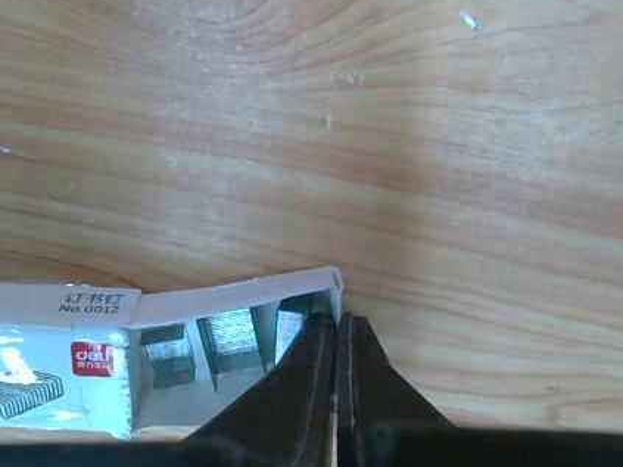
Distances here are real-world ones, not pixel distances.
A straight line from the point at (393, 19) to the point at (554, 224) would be 5.7 cm long.
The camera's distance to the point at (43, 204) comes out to 15.0 cm.
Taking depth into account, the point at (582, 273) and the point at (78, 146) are 11.8 cm apart.
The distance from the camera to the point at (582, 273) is 14.2 cm.
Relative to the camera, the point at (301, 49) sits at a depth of 13.4 cm.
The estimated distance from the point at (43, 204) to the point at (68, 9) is 4.4 cm.
